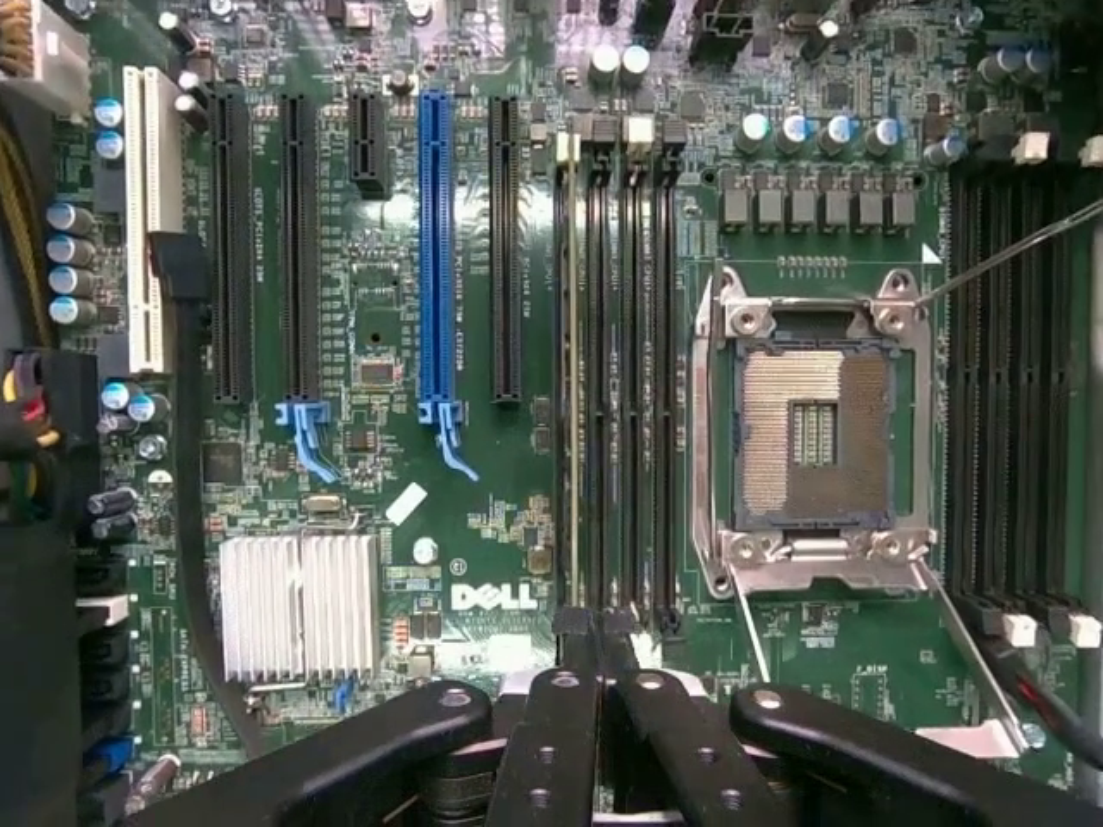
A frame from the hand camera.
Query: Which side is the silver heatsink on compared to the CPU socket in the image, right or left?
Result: Left.
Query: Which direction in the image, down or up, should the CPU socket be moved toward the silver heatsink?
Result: Down.
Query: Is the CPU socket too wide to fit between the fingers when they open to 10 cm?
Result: Nope.
